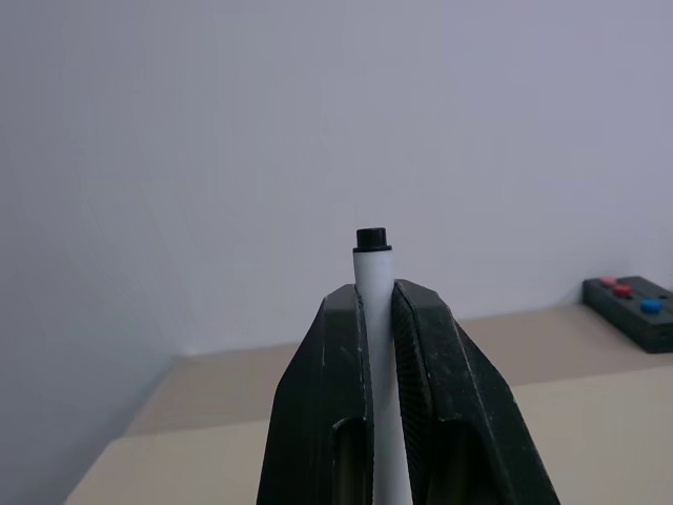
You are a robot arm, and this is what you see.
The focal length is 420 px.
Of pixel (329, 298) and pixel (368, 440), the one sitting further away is pixel (329, 298).
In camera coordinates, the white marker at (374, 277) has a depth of 9.4 cm.
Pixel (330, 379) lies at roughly 6.4 cm from the camera.
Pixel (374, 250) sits 9.5 cm from the camera.
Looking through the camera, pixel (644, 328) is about 51.1 cm away.
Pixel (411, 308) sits 8.1 cm from the camera.
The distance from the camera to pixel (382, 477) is 9.5 cm.
